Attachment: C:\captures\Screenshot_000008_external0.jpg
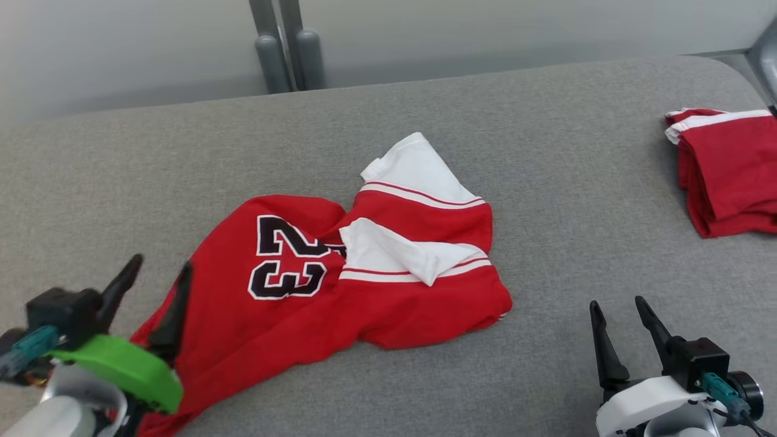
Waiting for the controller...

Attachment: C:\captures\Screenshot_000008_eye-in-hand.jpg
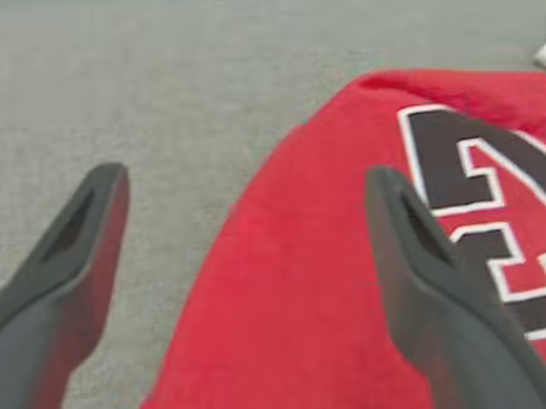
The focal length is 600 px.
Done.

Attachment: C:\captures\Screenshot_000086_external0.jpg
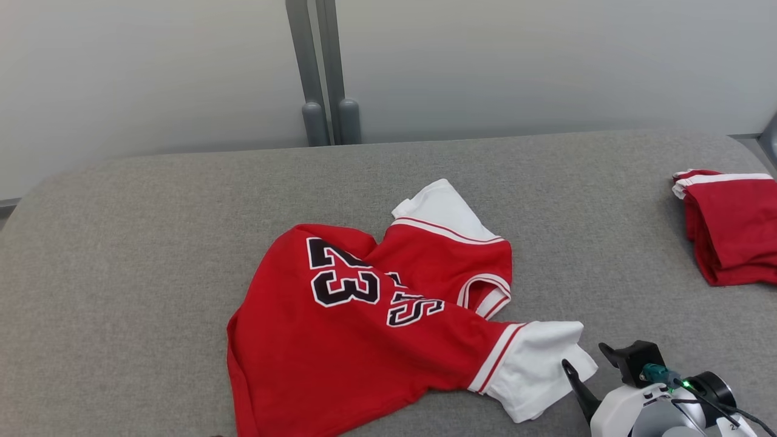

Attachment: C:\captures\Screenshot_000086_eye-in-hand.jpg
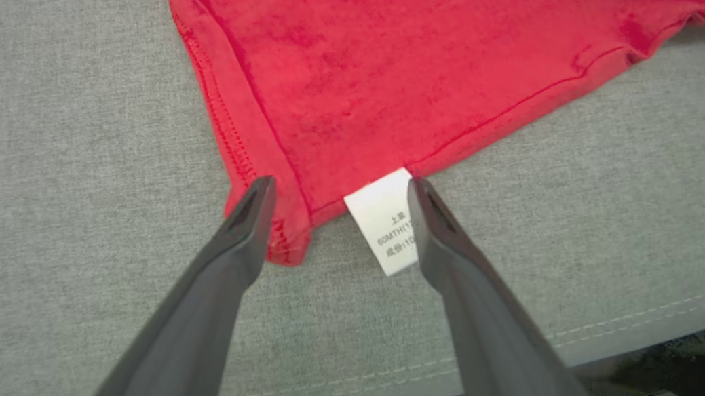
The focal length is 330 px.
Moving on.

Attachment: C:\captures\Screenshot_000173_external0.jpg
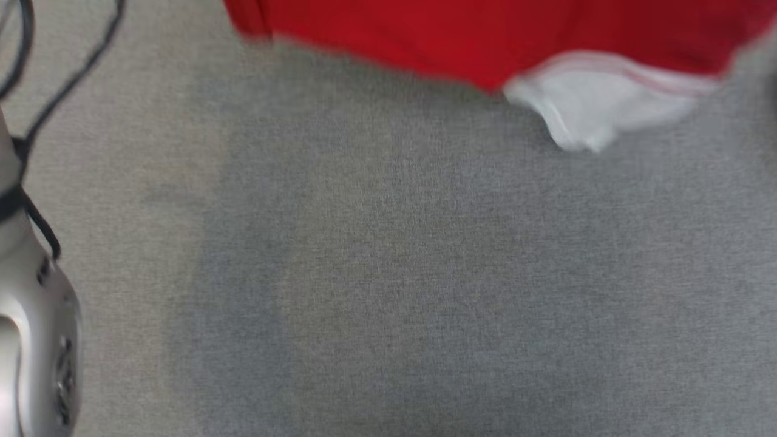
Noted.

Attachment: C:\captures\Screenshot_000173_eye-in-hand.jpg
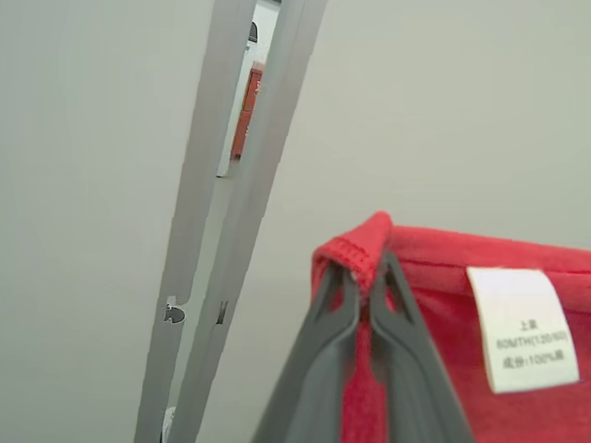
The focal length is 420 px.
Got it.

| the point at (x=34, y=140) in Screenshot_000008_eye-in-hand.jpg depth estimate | 285 millimetres |
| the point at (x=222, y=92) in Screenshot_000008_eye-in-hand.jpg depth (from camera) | 309 millimetres |
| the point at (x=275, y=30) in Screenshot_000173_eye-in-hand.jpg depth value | 367 millimetres |
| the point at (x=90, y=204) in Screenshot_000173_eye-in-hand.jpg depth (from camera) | 395 millimetres |
